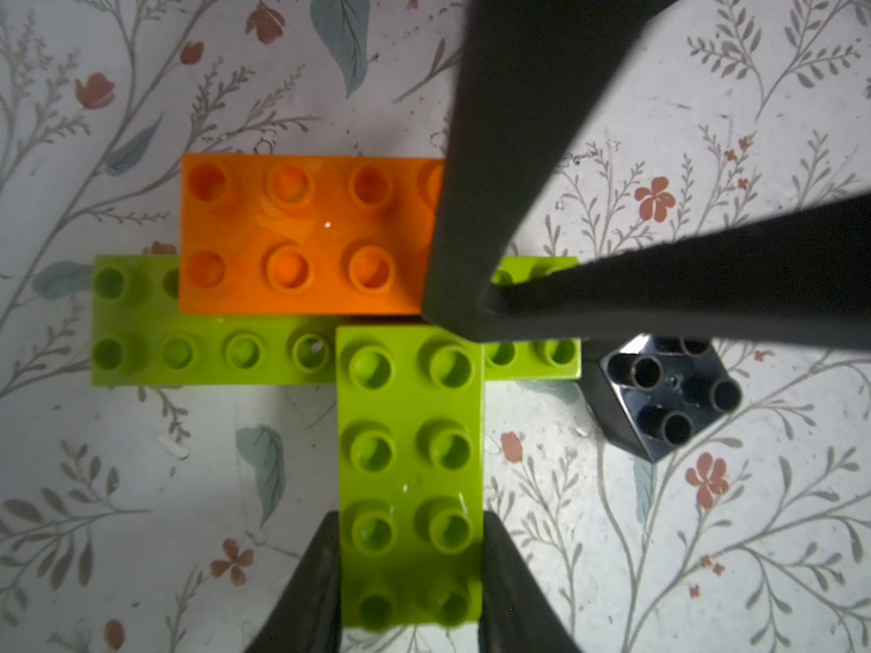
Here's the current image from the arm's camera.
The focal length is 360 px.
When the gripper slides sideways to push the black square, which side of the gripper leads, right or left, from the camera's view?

right

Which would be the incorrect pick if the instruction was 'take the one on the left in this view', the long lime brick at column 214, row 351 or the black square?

the black square

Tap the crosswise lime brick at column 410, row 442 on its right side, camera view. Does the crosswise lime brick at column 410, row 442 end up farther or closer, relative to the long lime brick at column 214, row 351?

closer

